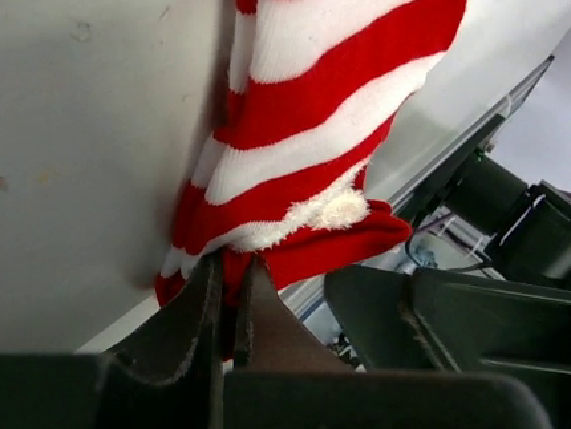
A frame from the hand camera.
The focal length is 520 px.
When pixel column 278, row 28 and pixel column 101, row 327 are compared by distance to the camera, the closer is pixel column 278, row 28.
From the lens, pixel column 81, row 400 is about 0.032 meters away.
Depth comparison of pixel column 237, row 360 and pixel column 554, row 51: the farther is pixel column 554, row 51.
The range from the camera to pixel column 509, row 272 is 0.473 meters.
